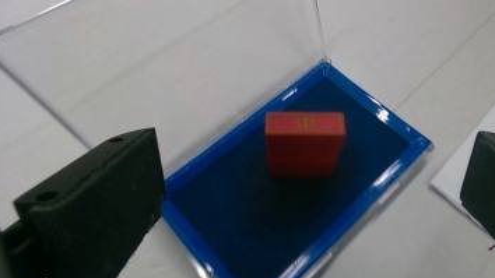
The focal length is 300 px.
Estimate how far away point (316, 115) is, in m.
0.125
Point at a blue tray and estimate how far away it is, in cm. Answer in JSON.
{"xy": [257, 224], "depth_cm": 14.8}
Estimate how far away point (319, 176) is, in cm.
15.9
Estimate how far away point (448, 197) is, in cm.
16.9
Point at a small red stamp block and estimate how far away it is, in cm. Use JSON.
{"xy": [305, 134], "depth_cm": 12.2}
